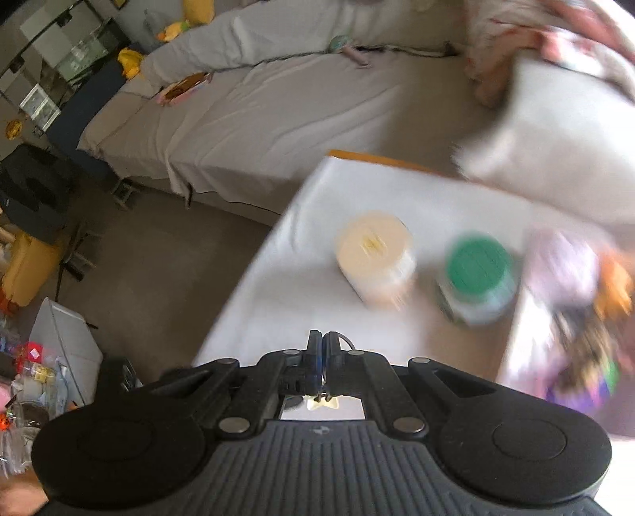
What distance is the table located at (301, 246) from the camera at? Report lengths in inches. 16.8 inches
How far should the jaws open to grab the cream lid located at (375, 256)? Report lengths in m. 0.073 meters
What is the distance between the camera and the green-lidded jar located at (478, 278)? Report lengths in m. 0.245 meters
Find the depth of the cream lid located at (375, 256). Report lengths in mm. 270 millimeters
